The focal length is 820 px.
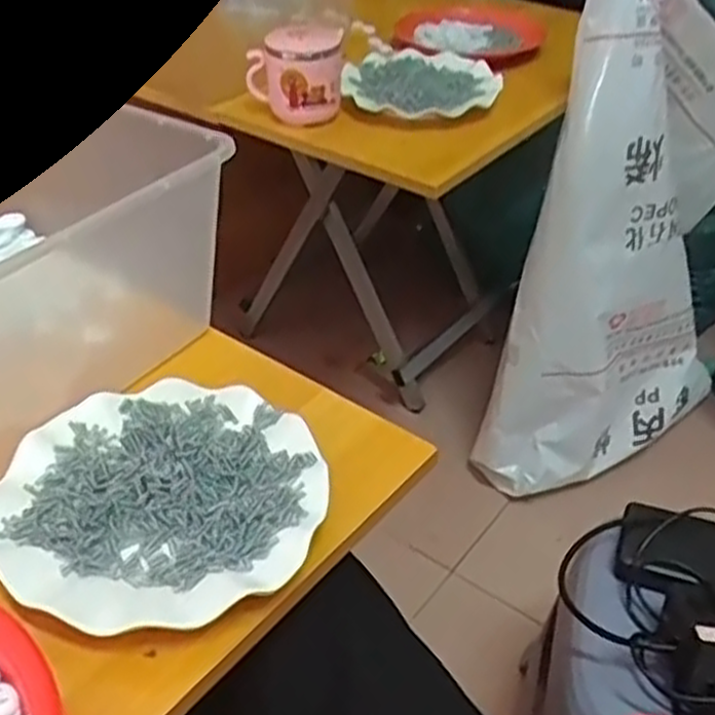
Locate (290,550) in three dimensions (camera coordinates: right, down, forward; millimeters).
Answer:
(-35, 102, 431)

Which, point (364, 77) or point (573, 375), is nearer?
point (364, 77)

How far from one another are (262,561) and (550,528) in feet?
2.304

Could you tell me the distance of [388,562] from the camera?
1039 millimetres

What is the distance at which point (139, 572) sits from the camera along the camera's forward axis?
0.440 m

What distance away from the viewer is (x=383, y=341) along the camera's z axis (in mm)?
1187

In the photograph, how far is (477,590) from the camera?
1.005 metres

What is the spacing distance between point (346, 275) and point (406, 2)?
1.487 ft

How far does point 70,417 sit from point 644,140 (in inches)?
24.94

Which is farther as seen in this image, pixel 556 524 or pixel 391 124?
pixel 556 524

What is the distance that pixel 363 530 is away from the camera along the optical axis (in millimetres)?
486

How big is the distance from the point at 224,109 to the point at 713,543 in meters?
0.640

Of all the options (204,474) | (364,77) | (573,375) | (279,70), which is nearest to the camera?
(204,474)

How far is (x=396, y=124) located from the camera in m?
0.851

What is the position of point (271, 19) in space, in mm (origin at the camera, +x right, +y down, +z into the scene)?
(-109, -429, 1063)

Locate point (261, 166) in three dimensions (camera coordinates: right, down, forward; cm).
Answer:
(-12.7, -25.2, 110.5)

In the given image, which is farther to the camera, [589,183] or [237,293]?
[237,293]

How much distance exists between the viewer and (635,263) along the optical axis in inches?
37.05

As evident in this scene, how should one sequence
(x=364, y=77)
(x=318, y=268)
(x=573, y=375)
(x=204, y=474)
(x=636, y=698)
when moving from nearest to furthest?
(x=204, y=474), (x=636, y=698), (x=364, y=77), (x=573, y=375), (x=318, y=268)

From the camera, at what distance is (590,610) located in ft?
2.187

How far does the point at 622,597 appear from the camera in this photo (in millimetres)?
663

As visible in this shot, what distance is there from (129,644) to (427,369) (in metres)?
0.851

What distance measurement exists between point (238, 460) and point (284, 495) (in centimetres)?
4.3
